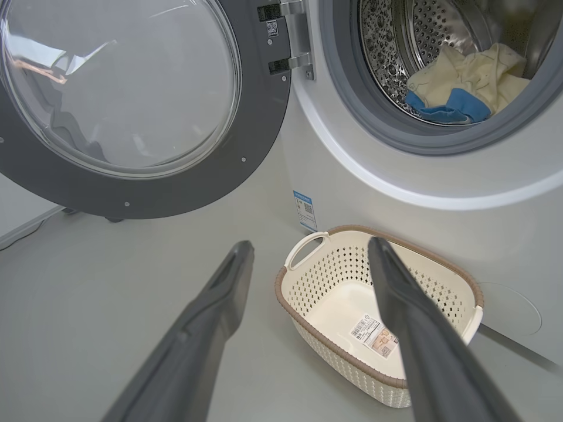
Query: depth of the point at [488, 333]
Give it in mm. Tell me briefly.
Result: 469 millimeters.
Query: depth of the point at [290, 218]
Give it in mm. Tell me briefly.
Result: 855 millimeters.
Query: depth of the point at [522, 354]
Give it in mm. Tell me briefly.
Result: 430 millimeters.
Query: depth of the point at [310, 288]
Give it in mm. Tell me briefly.
Result: 566 millimeters.
Query: depth of the point at [173, 238]
Give it in mm. Tell me briefly.
Result: 906 millimeters.
